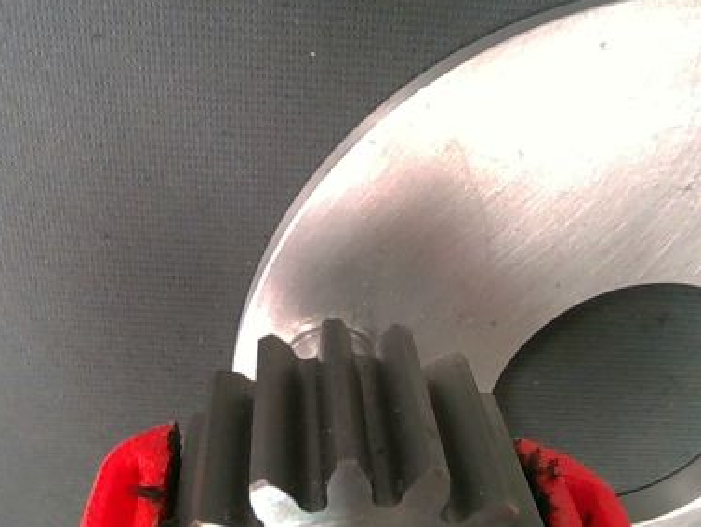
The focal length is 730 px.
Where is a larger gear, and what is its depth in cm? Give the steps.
Position in the image: (361, 526)
Opposite edges: (183, 525), (534, 507)
Apparent span = sqrt((534 - 183)**2 + (525 - 507)**2) = 351 px
True span ~ 3.8 cm
Distance = focal length * true span / apparent span = 730 * 3.8 / 351 = 7.9 cm
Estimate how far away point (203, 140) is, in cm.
10.9
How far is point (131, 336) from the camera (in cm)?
12.2
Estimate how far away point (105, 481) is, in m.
0.081
